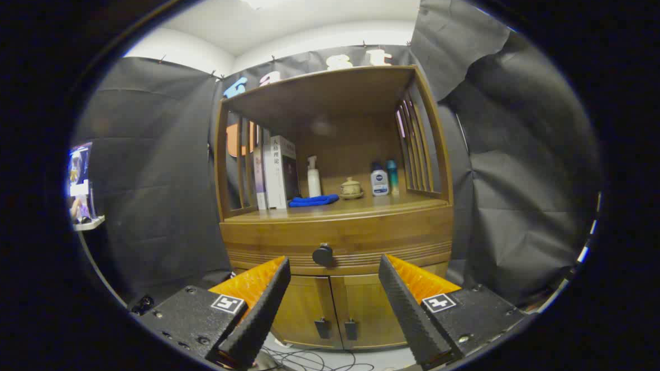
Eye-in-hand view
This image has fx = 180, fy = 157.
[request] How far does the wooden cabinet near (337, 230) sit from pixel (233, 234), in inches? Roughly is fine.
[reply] Around 10 inches.
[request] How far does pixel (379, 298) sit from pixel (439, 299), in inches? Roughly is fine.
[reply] Around 14 inches.
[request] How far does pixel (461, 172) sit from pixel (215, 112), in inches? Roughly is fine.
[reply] Around 70 inches.
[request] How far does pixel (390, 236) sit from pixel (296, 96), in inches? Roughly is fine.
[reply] Around 19 inches.
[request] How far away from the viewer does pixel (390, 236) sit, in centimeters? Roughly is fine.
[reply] Depth: 32 centimeters.
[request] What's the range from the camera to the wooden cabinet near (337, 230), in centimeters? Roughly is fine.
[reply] About 34 centimeters.
